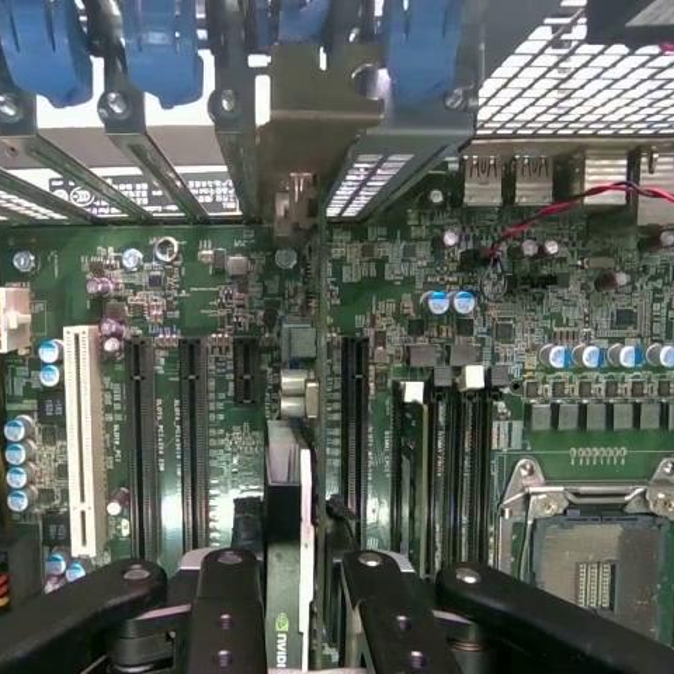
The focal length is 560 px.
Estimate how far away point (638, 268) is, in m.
0.208
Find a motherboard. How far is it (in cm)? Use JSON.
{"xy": [239, 302], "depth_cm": 21.2}
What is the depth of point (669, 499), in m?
0.211
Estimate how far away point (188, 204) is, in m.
0.180
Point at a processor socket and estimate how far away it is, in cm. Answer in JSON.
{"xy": [594, 542], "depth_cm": 21.4}
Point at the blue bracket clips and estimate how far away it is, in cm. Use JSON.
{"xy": [160, 48], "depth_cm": 8.7}
